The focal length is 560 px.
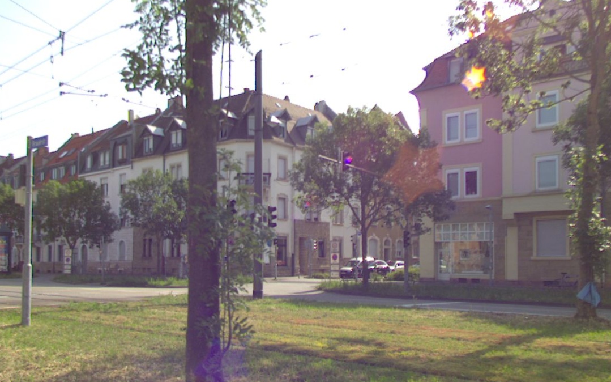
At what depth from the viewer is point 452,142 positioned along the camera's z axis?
37196mm

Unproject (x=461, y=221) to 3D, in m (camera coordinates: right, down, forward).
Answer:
(9.67, 1.94, 36.28)

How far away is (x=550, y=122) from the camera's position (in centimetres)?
3317

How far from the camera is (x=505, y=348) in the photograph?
8.61 m

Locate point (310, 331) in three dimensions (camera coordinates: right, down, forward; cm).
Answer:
(10, 260, 1065)

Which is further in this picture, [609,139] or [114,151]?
[114,151]

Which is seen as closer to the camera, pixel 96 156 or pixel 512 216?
pixel 512 216

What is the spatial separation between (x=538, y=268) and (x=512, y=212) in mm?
3389

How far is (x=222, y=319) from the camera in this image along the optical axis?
1328 cm

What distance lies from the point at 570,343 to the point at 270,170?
134 feet

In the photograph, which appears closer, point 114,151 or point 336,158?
point 336,158

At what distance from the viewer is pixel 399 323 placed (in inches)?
498

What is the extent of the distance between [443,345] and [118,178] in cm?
5578

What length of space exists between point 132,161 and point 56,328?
5006 centimetres

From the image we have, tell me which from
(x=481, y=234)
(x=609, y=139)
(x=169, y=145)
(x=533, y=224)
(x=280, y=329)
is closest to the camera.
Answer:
(x=280, y=329)

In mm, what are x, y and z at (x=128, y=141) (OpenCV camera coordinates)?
(-18693, -5040, 58800)

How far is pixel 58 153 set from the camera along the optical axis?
7579cm

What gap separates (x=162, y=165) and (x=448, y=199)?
108 feet

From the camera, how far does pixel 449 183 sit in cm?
3713

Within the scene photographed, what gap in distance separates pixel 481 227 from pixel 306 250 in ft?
65.8

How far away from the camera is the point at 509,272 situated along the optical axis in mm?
33897

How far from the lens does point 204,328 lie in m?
11.2

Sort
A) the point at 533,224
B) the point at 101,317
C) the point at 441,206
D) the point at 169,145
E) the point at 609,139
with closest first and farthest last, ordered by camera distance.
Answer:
the point at 101,317 < the point at 609,139 < the point at 441,206 < the point at 533,224 < the point at 169,145
